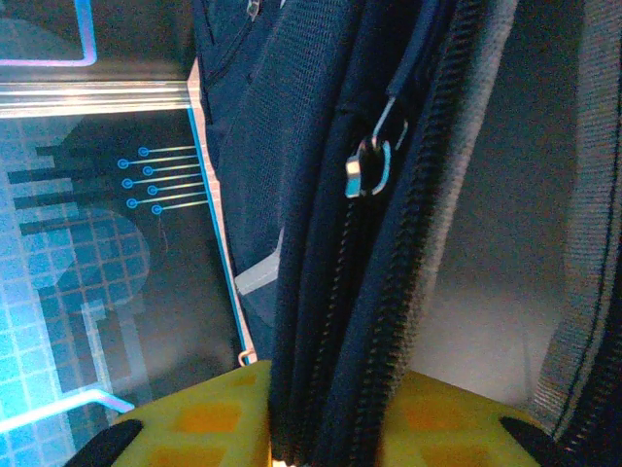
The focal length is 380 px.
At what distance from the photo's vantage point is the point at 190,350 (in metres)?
0.709

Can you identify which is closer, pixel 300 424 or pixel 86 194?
pixel 300 424

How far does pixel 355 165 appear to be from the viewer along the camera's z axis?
0.066m

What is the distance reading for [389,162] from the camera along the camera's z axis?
2.57 inches

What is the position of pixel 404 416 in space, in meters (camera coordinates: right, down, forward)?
(0.015, 0.030, 0.063)

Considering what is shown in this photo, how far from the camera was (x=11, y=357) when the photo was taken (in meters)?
0.588

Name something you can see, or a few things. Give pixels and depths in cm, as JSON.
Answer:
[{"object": "student bag", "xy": [311, 242], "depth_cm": 7.0}]

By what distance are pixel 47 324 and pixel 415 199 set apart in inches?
28.54

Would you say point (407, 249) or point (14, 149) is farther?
point (14, 149)

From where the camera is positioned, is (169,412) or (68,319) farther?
(68,319)

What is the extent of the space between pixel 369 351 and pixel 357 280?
0.013 m

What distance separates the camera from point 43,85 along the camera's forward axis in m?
0.608

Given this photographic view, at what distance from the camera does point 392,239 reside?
6.2 cm

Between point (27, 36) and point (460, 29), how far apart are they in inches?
25.35

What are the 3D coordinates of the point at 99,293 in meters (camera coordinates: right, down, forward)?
(-0.366, 0.096, 0.649)

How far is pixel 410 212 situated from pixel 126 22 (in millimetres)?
606

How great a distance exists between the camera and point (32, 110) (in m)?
0.620

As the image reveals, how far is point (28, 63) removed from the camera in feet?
1.827
